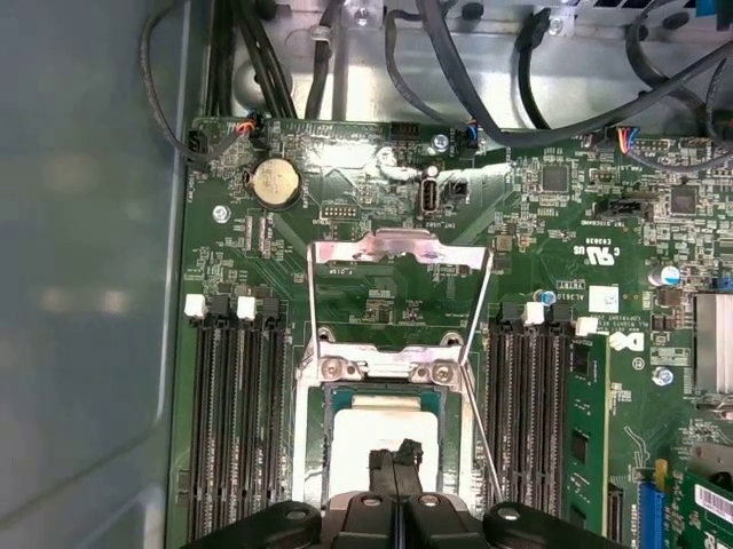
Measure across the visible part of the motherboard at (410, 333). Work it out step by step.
Physical span ≈ 22.7 cm
Edge pixels: (179, 333), (722, 334)
Apparent span = √((722 - 179)² + (334 - 333)²) = 543 px
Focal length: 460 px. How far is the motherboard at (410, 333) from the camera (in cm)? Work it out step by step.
Distance from the camera = focal length × physical span / apparent span = 460 × 22.7 / 543 = 19.2 cm
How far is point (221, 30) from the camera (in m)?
0.22
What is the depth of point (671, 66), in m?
0.22
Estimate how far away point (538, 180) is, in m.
0.20
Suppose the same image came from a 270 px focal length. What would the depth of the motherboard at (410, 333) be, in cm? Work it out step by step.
Distance from the camera = focal length × physical span / apparent span = 270 × 22.7 / 543 = 11.3 cm
